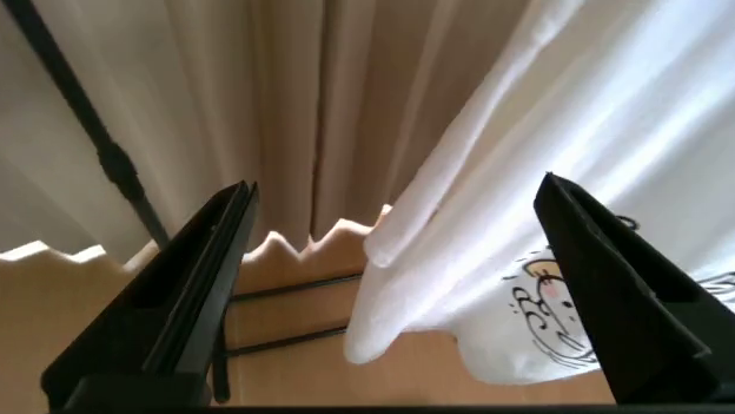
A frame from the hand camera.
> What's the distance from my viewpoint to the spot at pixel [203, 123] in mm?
about 794 mm
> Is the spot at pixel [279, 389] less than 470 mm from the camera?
no
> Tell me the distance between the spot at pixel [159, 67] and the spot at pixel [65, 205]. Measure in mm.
about 539 mm
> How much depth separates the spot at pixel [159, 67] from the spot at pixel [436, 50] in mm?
about 153 mm
